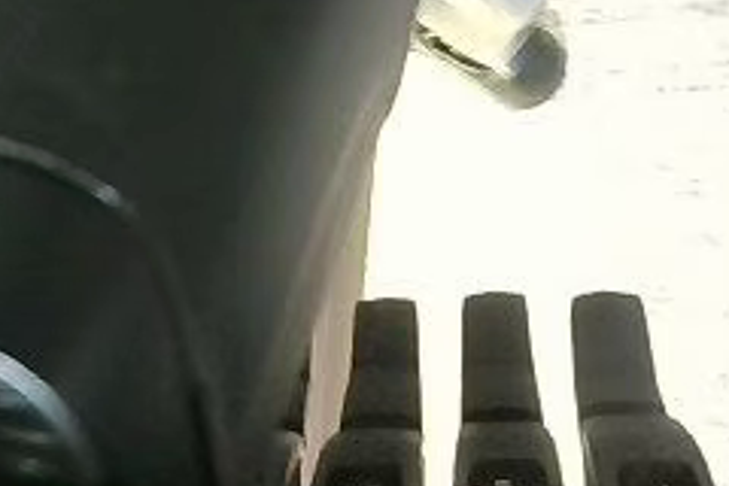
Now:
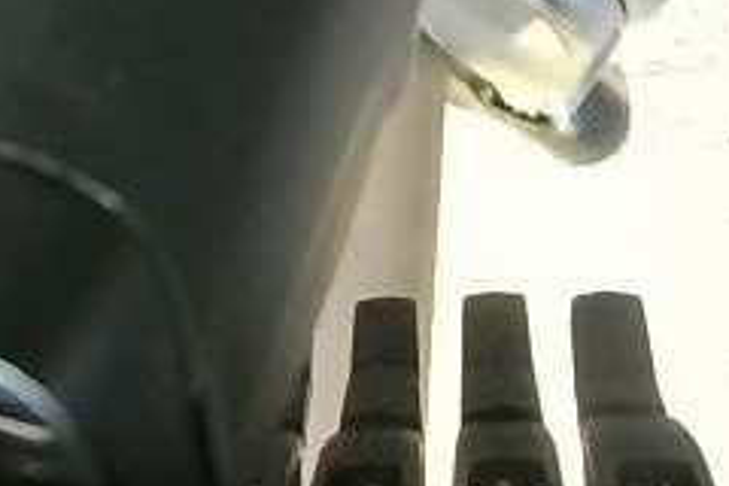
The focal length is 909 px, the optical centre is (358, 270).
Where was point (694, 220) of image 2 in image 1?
[622, 165]
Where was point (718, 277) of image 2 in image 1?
[642, 221]
